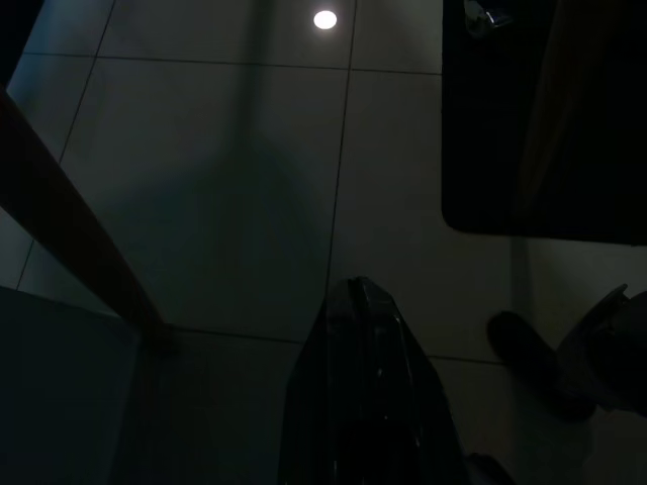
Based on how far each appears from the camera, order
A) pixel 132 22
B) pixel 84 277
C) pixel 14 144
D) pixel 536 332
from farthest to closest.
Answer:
pixel 132 22
pixel 536 332
pixel 84 277
pixel 14 144

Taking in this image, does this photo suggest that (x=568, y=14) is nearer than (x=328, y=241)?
Yes

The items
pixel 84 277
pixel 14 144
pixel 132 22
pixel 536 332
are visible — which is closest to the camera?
pixel 14 144

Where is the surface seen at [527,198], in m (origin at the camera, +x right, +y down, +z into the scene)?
(0.344, -0.077, 0.683)

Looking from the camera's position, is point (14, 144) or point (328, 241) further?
point (328, 241)

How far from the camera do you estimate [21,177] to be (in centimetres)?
31.4

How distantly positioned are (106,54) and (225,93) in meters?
0.309

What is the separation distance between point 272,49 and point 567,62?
0.644 meters

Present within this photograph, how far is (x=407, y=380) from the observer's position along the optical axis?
2.69 inches

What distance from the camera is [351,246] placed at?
73.8 cm

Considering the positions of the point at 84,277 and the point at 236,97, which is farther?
the point at 236,97

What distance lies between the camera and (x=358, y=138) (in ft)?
2.672

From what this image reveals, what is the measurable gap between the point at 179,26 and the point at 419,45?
1.800 feet

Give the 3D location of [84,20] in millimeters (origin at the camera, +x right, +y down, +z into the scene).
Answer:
(-570, -530, 948)

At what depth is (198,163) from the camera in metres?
0.827

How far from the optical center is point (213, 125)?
2.784ft

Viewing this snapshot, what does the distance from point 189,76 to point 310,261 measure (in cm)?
50.8

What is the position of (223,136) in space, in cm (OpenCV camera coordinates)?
(-20.9, -22.3, 84.0)

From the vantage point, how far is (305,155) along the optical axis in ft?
2.667

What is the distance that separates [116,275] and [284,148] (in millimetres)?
448

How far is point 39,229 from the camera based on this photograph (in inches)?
14.19

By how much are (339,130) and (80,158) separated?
0.544 meters

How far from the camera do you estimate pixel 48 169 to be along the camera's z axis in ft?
1.083
